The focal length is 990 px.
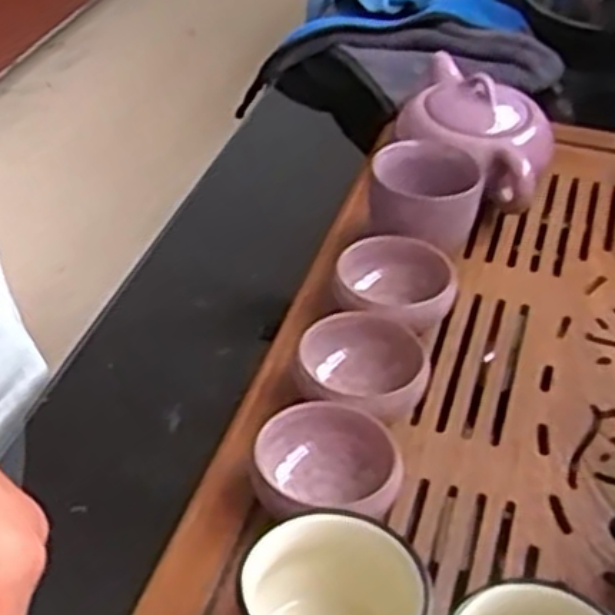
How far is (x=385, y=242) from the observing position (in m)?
0.567

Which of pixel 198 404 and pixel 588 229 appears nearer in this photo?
pixel 198 404

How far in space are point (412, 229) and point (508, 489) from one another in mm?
171

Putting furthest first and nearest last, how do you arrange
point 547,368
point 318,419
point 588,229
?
point 588,229
point 547,368
point 318,419

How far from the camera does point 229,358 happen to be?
534mm

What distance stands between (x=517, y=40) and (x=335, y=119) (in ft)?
0.506

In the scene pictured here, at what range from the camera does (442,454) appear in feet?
1.598

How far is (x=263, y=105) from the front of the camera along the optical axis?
81.8cm

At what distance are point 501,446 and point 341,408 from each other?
90mm

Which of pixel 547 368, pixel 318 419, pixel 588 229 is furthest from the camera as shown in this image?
pixel 588 229

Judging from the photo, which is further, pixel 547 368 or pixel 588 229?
pixel 588 229

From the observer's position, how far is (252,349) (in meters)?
0.534

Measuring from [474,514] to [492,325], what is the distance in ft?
0.465

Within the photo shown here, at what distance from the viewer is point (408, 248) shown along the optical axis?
56.2cm

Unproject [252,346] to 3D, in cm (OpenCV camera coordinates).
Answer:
(-3.0, 2.2, 53.6)

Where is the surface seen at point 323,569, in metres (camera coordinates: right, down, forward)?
(0.006, 0.105, 0.396)

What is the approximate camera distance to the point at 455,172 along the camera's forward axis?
0.590 m

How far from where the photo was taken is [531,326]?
0.564m

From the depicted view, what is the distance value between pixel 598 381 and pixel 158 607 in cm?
26.2

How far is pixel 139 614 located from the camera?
40.9 centimetres

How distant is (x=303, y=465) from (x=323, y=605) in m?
0.077

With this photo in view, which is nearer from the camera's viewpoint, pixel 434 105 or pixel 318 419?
pixel 318 419

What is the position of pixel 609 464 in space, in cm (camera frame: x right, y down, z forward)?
(14.7, 7.6, 48.7)
